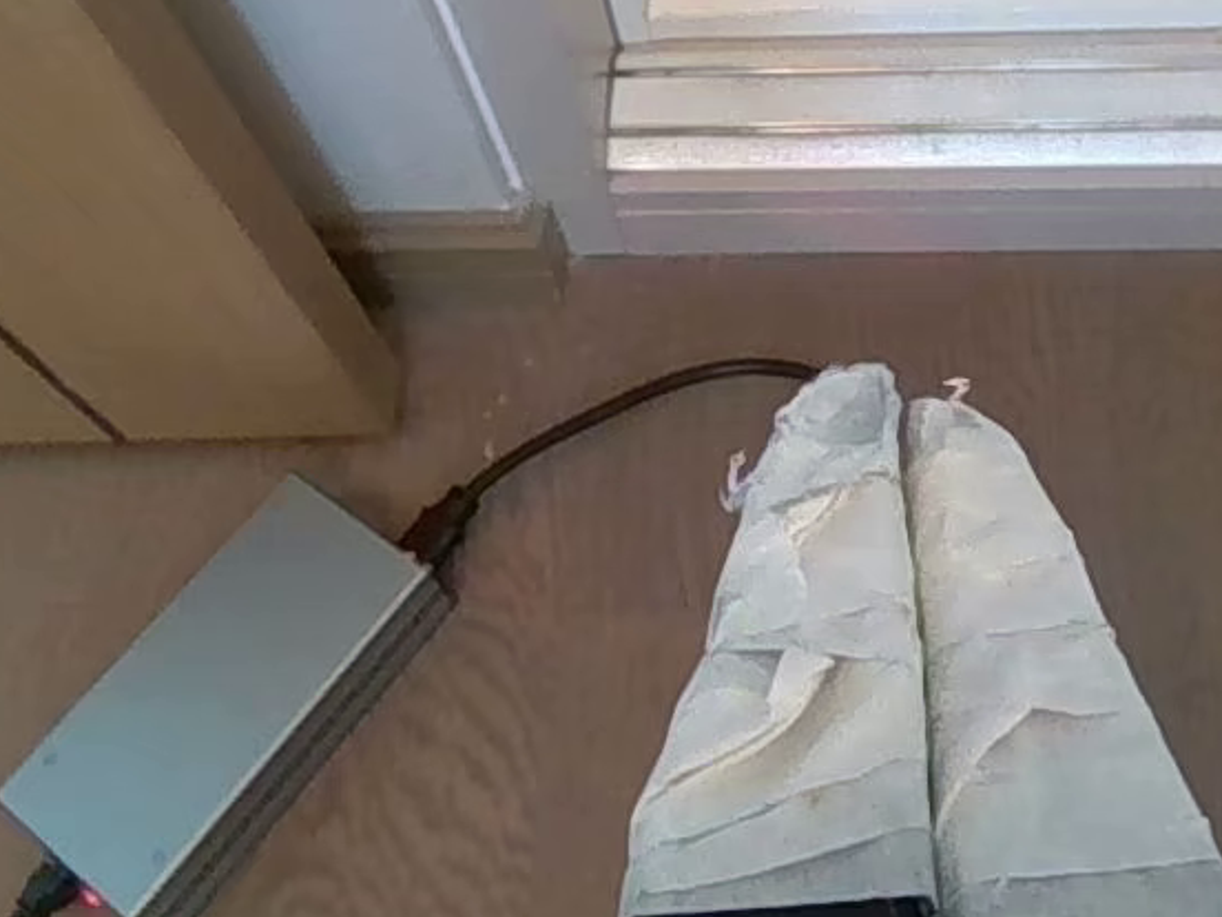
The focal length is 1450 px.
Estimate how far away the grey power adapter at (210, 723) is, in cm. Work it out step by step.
Actual size ≈ 20.4 cm
Endpoints: (77, 876), (375, 536)
Size in pixels = √((375 - 77)² + (876 - 536)²) = 452 px
Depth = focal length × actual size / size in pixels = 1450 × 20.4 / 452 = 65.4 cm
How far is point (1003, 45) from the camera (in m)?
0.81
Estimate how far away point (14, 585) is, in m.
0.79
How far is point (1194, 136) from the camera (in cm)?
77.5
